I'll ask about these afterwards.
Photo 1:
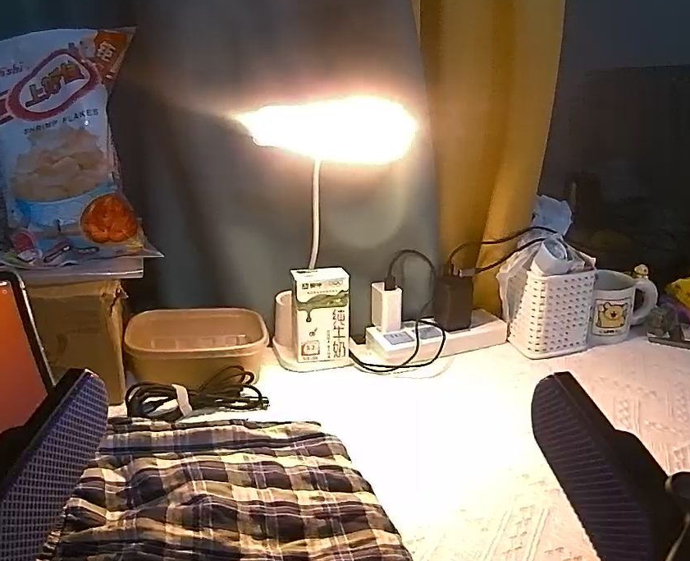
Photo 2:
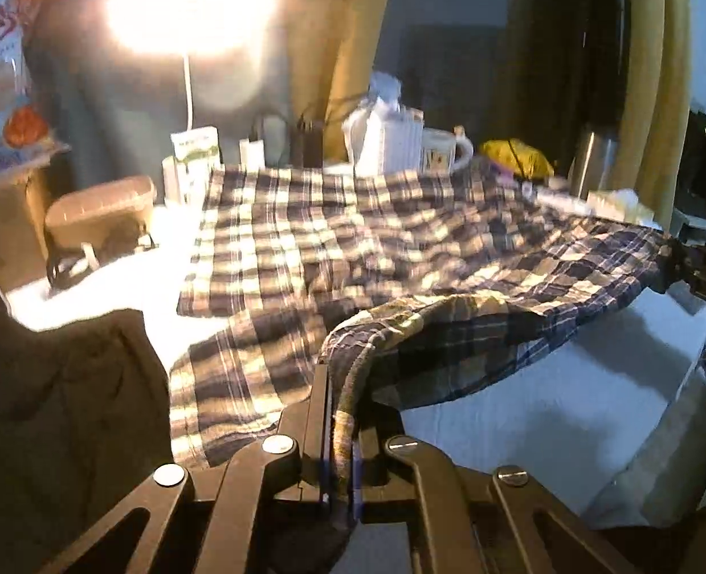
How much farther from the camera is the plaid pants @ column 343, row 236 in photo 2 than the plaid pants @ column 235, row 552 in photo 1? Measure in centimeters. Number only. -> 13.4
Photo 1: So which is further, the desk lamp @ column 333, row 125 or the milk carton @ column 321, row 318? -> milk carton
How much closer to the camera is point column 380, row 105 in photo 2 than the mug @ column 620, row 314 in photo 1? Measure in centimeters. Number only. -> 15.6
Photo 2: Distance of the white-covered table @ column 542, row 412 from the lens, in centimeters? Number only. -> 23.0
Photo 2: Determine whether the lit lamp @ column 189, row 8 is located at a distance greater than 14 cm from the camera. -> yes
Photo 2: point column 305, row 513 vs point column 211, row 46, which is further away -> point column 211, row 46
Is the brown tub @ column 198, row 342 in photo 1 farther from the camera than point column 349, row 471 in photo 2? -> yes
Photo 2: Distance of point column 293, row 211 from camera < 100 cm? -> yes
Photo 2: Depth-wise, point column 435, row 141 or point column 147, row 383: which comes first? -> point column 147, row 383
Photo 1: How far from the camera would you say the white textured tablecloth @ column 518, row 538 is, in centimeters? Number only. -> 34.1
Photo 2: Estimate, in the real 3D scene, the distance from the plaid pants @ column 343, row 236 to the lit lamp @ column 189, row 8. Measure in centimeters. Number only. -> 35.9
